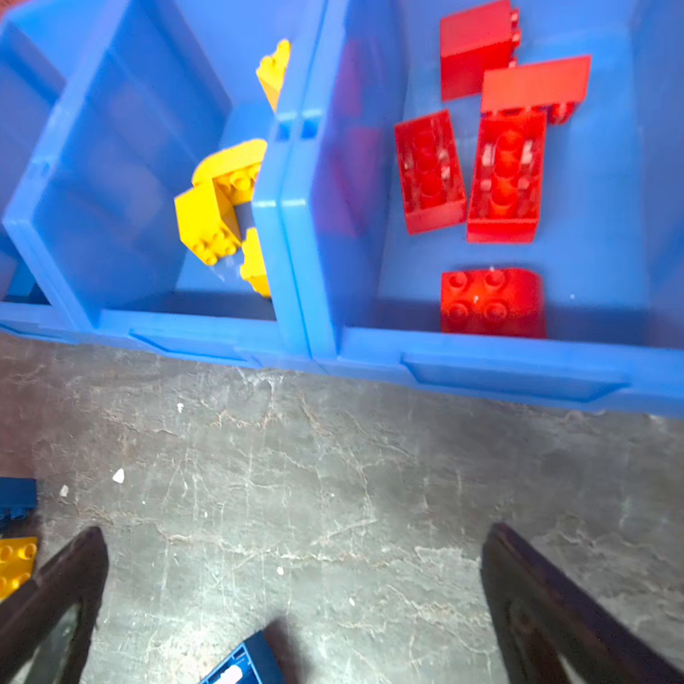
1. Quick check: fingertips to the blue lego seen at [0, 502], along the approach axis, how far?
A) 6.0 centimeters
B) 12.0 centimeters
B) 12.0 centimeters
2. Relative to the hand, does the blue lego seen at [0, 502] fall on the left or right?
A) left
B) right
A) left
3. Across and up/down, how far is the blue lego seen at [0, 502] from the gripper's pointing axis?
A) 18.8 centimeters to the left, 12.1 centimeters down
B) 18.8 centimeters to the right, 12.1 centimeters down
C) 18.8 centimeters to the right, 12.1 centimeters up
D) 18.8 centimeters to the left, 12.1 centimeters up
A) 18.8 centimeters to the left, 12.1 centimeters down
